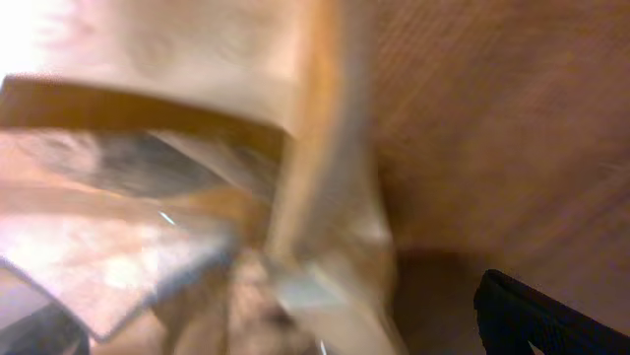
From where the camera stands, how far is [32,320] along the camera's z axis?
0.112 meters

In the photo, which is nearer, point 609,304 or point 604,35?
point 604,35

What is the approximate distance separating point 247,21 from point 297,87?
2.1 cm

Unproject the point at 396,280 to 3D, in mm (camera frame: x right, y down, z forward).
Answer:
(26, 34, 105)

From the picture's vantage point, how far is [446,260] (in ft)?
0.336

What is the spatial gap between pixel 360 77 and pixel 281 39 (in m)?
0.023

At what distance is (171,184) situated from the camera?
0.314 ft

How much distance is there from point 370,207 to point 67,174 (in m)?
0.092

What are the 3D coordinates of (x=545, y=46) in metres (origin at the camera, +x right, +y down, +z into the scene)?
(0.060, -0.034, 0.082)

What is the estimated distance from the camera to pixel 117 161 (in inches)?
3.69

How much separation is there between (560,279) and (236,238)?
0.107 metres

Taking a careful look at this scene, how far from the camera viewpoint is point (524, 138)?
0.090 m

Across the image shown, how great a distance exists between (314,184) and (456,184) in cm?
4.2

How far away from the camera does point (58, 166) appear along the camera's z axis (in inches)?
3.71

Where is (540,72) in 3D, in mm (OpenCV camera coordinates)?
(60, -28, 84)

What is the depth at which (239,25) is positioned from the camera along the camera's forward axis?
83 mm

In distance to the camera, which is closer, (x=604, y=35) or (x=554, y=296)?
(x=604, y=35)

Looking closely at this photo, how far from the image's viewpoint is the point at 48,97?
0.088 meters

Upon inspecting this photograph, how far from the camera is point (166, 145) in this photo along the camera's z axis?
0.302 feet

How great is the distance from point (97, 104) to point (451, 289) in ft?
0.400

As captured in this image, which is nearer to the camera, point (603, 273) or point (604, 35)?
point (604, 35)
